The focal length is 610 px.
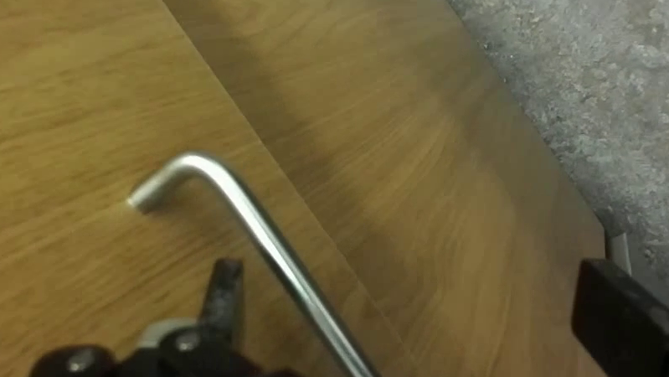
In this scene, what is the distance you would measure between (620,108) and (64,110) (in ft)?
2.390

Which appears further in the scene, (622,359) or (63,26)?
(63,26)

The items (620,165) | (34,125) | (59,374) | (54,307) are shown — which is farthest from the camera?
(620,165)

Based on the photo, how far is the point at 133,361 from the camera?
114 millimetres

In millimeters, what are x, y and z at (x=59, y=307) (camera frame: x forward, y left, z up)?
(141, 66, -28)

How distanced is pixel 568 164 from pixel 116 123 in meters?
0.717

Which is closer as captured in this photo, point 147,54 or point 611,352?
point 611,352

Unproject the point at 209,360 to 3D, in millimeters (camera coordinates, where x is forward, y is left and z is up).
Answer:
(108, 22, -31)

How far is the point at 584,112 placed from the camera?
781 mm

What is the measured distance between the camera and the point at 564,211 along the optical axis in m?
0.659

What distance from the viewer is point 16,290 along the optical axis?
5.31 inches

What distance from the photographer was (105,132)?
18.1 centimetres

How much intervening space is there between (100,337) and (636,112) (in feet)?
2.469

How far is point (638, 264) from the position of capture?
2.339ft

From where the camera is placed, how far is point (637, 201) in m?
0.790

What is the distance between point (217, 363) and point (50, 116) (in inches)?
3.91

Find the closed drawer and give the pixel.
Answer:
(23, 152)

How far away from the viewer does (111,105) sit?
0.619 ft
